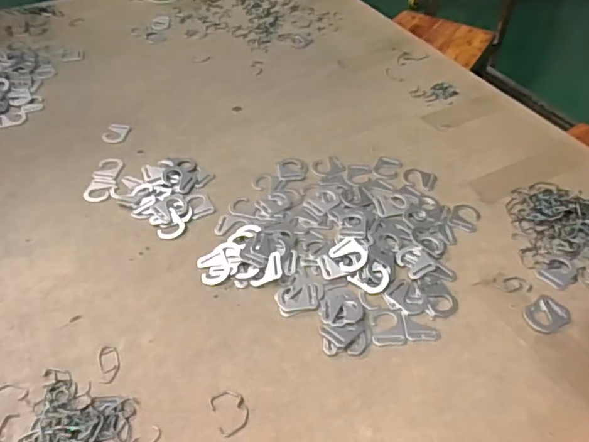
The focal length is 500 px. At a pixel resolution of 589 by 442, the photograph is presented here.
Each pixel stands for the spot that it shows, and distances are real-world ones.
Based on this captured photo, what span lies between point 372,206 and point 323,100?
0.268 meters

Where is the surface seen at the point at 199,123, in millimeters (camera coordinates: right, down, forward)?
(-152, -155, 802)

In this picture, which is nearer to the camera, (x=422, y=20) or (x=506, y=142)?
(x=506, y=142)

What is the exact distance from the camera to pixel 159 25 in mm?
1053

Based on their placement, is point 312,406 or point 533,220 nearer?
point 312,406

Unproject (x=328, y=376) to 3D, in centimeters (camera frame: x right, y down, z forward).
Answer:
(3.4, 15.3, 49.2)

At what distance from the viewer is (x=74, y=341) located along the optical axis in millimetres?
523

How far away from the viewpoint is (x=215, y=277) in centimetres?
57.4

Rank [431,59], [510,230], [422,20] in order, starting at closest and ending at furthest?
[510,230], [431,59], [422,20]

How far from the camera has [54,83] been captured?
2.921 ft

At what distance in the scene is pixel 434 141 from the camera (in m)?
0.752

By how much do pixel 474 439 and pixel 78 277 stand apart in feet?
1.488

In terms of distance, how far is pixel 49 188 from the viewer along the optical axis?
2.260 feet

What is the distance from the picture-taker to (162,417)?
0.465 m

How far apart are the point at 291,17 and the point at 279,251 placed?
2.188ft

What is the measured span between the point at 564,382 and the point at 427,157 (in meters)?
0.355

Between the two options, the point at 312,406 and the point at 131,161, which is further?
the point at 131,161

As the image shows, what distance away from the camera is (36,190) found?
27.05 inches

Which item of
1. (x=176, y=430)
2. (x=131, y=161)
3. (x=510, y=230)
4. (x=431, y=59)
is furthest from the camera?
(x=431, y=59)

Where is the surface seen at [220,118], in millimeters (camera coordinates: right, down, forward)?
(-120, -166, 810)

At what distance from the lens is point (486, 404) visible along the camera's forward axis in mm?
472

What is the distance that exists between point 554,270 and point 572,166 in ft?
0.684

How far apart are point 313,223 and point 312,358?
0.187 metres
